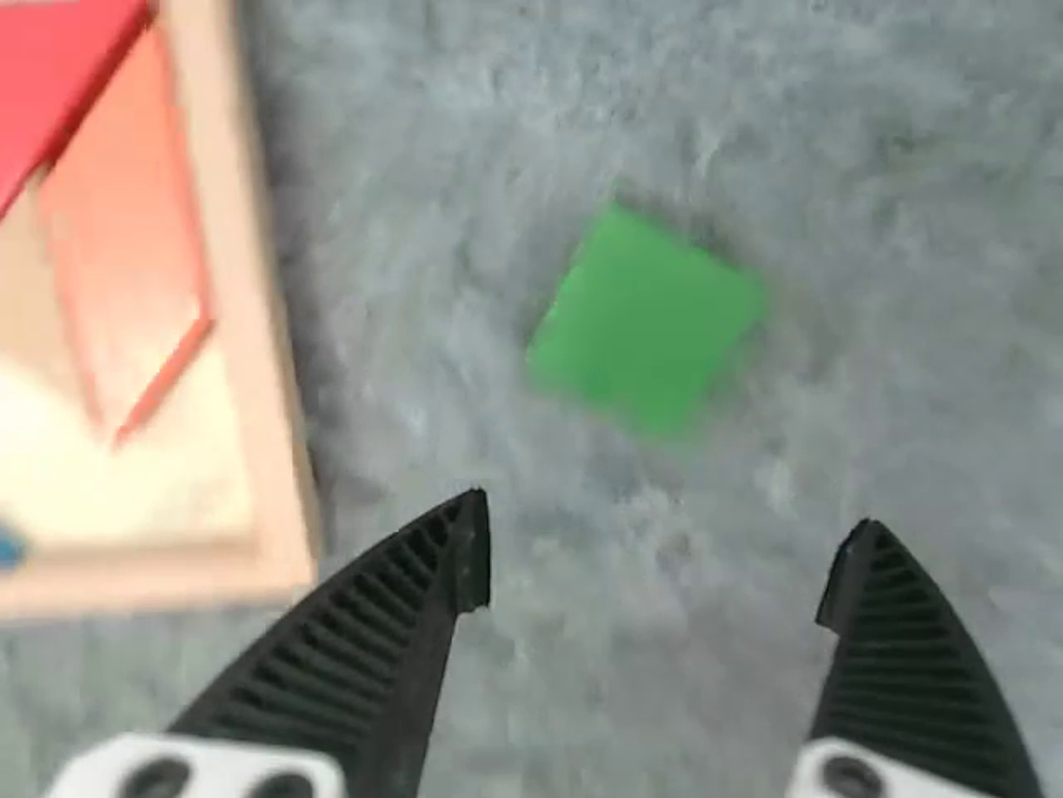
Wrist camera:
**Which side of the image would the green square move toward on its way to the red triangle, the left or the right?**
left

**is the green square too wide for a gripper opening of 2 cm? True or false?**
true

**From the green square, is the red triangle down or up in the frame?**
up

